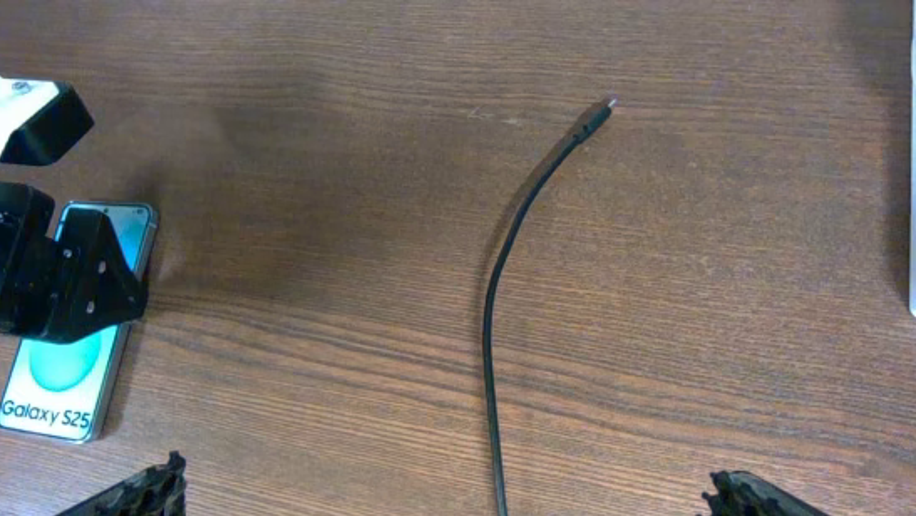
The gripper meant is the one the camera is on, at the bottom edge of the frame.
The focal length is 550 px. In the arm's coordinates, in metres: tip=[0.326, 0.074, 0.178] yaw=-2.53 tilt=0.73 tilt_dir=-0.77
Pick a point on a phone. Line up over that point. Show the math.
Phone: pixel (61, 382)
Going straight down, the gripper lands at: (509, 473)
Error right in the image ≈ -0.261 m
Error up in the image ≈ 0.046 m
Image right, in the arm's axes = (cos(yaw), sin(yaw)) = (cos(-2.53), sin(-2.53)) = (-0.819, -0.574)
Image up, in the arm's axes = (-sin(yaw), cos(yaw)) = (0.574, -0.819)
Move = error right * image right + error up * image up = -0.261 * (-0.819, -0.574) + 0.046 * (0.574, -0.819) = (0.240, 0.112) m
Goal = tip + move = (0.326, 0.074) + (0.240, 0.112) = (0.566, 0.186) m
Distance to move = sqrt(0.240^2 + 0.112^2) = 0.265 m
Lined up before moving (within 0.02 m)? 0.265 >= 0.02, so no
